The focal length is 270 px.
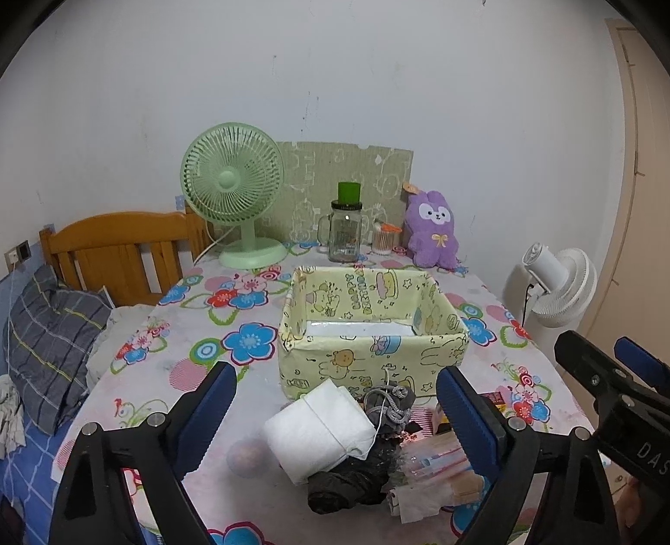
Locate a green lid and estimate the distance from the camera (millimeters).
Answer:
(349,192), 581 millimeters

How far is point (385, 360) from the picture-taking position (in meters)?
0.248

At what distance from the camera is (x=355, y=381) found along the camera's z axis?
259 mm

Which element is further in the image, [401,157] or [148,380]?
[401,157]

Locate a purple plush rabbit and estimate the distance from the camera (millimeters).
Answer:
[431, 230], 629 millimeters

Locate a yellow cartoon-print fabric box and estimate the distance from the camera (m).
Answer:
(370, 356), 0.243 m

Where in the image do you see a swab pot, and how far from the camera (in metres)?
(384, 238), 0.676 metres

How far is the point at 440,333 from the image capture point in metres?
0.302

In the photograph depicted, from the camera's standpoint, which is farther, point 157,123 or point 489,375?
point 157,123

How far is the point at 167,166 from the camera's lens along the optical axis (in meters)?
0.631

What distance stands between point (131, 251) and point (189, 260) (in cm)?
23.7

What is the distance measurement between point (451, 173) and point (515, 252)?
38.5 cm

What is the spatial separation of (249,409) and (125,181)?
0.824m

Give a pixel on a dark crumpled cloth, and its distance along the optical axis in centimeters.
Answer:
(350,481), 15.3 centimeters

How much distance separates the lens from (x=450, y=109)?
1.974ft

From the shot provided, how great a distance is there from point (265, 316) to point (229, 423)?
0.207m

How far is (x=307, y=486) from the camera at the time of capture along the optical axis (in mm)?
184

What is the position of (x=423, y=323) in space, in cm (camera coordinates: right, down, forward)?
(12.5, 7.1, 35.5)

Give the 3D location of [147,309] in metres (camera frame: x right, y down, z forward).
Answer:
(-0.460, 0.082, 0.534)

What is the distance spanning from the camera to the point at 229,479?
179mm

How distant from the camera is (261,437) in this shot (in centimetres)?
23.0

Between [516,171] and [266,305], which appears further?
[516,171]

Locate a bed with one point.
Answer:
[50,335]
